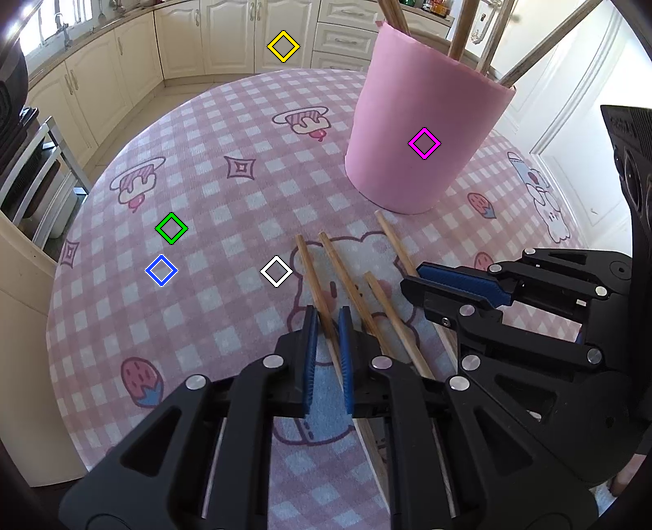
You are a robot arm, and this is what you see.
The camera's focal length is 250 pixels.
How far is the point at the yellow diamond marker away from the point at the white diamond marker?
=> ~176.6cm.
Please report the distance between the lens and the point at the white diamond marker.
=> ~13.4cm.
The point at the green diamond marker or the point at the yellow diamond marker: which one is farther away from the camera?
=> The point at the yellow diamond marker.
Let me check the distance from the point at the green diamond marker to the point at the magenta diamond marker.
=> ~15.4cm.
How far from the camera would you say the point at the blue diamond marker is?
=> ~12.2cm.
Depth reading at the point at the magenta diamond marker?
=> ~11.5cm.
